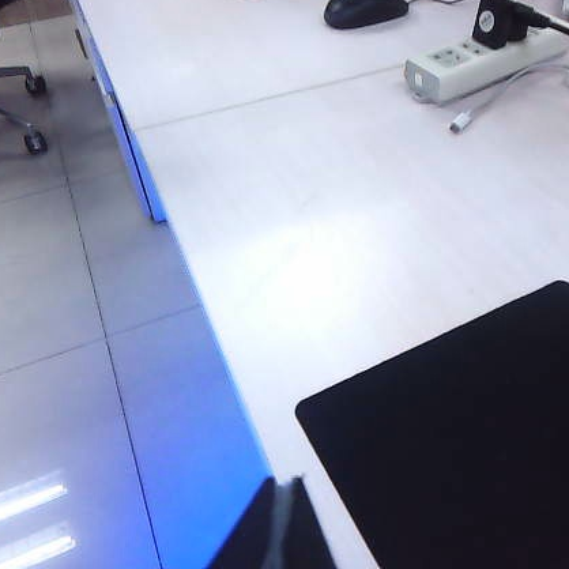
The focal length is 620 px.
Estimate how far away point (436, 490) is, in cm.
34.0
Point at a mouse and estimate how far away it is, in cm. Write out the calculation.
Location: (361, 4)
Endpoints: (327, 6), (407, 6)
Size in the image = 407 − 327 = 80 px
Real size ≈ 10.3 cm
Depth = focal length × real size / size in the image = 620 × 10.3 / 80 = 79.8 cm
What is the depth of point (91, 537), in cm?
108.7
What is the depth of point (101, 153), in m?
1.93
